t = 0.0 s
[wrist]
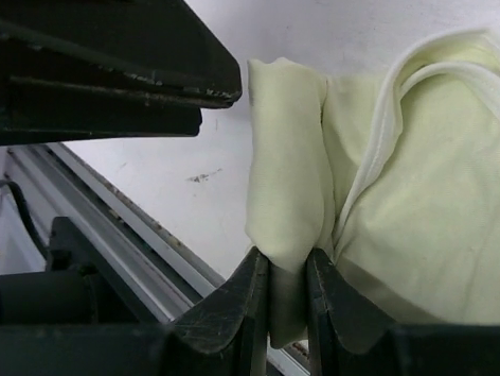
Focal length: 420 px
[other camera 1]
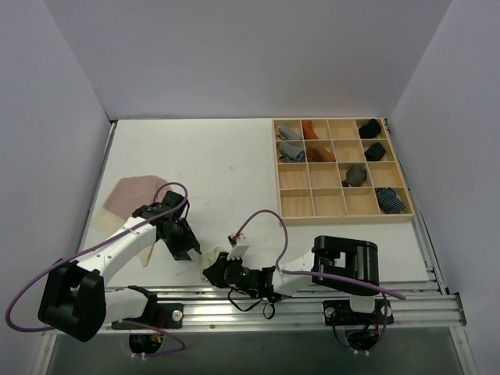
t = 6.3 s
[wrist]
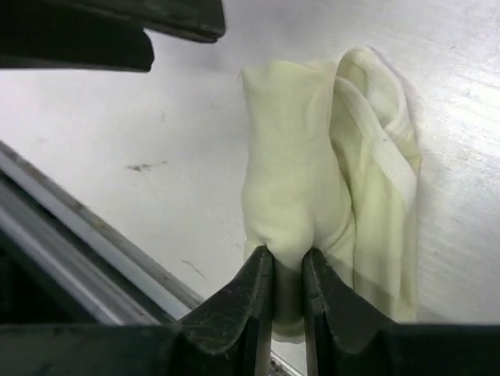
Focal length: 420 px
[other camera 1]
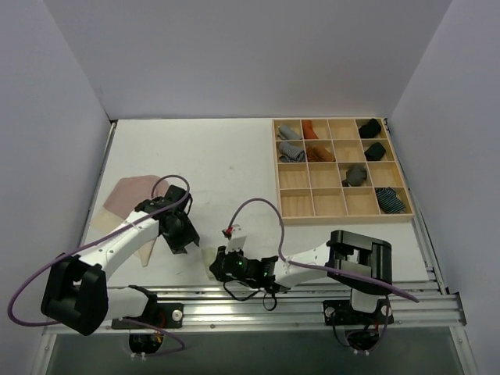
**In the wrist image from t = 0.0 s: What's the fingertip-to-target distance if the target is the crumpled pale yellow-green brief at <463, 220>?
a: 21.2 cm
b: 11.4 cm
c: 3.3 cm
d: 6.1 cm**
d: 6.1 cm

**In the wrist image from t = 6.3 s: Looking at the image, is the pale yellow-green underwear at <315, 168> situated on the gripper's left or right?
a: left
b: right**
b: right

